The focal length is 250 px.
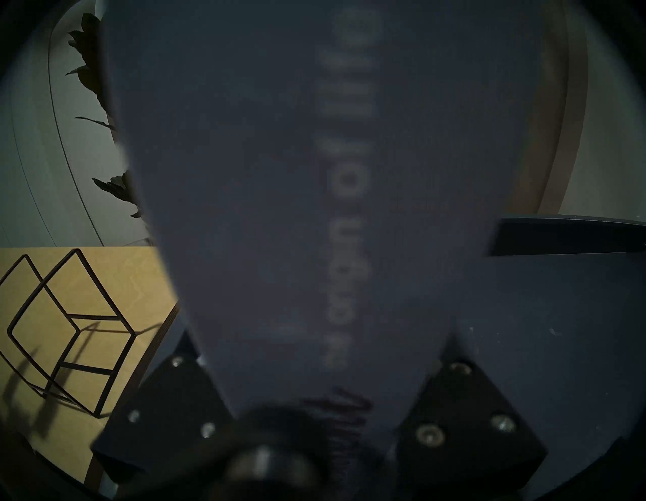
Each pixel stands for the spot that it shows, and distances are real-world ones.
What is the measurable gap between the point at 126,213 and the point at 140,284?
1.822 m

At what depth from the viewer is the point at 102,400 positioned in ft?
0.705

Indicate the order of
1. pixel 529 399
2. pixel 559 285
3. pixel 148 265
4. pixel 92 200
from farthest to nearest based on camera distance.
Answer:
pixel 92 200 > pixel 148 265 > pixel 559 285 > pixel 529 399

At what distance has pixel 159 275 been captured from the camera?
1.295 feet

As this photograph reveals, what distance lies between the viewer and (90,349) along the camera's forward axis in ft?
0.890

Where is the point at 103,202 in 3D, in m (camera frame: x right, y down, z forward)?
(-1.702, -0.373, 1.683)

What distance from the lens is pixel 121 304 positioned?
1.121ft

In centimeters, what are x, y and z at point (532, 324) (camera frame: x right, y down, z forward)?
(19.5, 6.8, 19.4)

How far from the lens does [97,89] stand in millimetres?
828

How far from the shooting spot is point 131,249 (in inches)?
18.38

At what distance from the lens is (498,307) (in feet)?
0.701

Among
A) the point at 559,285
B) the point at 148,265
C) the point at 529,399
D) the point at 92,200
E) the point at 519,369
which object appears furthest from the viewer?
the point at 92,200

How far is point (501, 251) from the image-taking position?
263mm

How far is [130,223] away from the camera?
5.814ft

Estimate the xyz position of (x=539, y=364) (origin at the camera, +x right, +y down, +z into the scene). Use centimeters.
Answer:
(17.8, 9.2, 16.3)

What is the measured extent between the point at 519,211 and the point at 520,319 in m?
1.663

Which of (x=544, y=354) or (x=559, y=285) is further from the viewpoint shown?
(x=559, y=285)

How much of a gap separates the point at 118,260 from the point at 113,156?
1.584 meters

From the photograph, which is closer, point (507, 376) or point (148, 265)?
point (507, 376)

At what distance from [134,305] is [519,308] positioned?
48.8cm

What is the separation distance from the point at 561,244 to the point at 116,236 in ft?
8.514

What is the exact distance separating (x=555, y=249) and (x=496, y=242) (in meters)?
0.095
